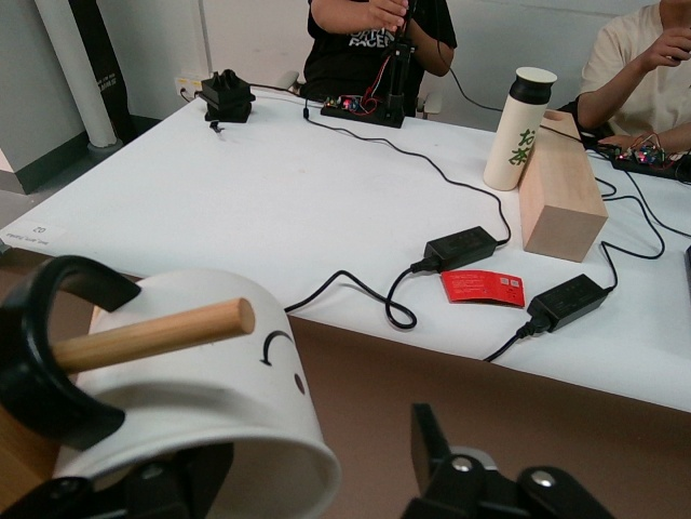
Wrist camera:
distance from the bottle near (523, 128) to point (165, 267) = 63.4 centimeters
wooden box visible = Yes
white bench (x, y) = (270, 215)
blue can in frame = No
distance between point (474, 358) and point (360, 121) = 67.7 centimeters
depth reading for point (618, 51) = 127.5 centimeters
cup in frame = Yes
